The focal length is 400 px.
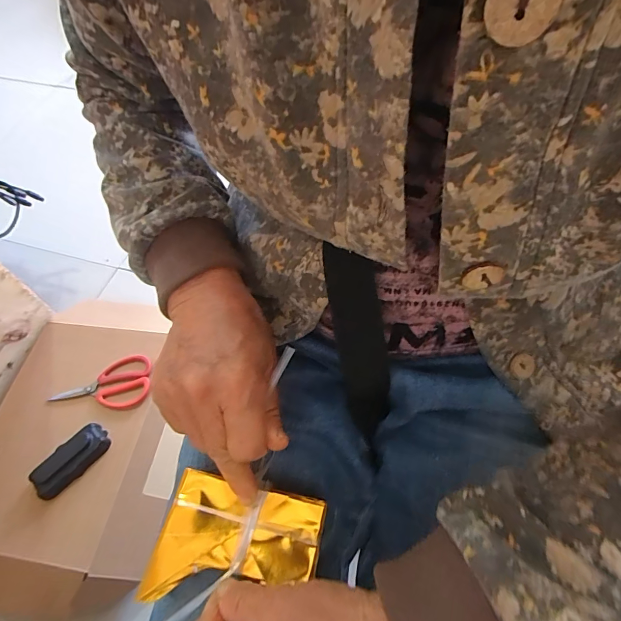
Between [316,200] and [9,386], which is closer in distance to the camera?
[316,200]

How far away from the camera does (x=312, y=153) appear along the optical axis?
172 mm

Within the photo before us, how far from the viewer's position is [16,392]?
64.7cm

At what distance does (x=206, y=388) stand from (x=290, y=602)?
11.1 cm

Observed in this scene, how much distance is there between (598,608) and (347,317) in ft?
0.55

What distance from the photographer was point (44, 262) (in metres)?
0.94

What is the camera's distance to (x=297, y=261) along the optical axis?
0.26m

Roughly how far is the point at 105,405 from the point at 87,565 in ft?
0.70

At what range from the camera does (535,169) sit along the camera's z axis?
5.32 inches

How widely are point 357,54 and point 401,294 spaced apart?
142 mm

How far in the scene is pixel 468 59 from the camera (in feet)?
0.36

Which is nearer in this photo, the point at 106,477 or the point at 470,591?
the point at 470,591

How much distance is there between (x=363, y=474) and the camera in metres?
0.30

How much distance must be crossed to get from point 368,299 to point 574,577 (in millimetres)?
154

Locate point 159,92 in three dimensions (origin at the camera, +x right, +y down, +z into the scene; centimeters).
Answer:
(-10.7, -15.4, 28.1)

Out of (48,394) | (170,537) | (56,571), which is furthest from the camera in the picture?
(48,394)

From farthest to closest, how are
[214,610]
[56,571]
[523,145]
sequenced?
[56,571] → [214,610] → [523,145]

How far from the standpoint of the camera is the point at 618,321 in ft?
0.85

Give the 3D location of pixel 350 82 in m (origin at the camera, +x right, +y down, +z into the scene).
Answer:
(0.014, -0.081, 0.141)

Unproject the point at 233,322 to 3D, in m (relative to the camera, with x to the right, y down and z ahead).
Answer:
(-0.047, 0.008, 0.242)

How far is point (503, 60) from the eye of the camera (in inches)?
4.25

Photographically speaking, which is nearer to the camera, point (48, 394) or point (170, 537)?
point (170, 537)

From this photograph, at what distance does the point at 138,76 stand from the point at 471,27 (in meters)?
0.25
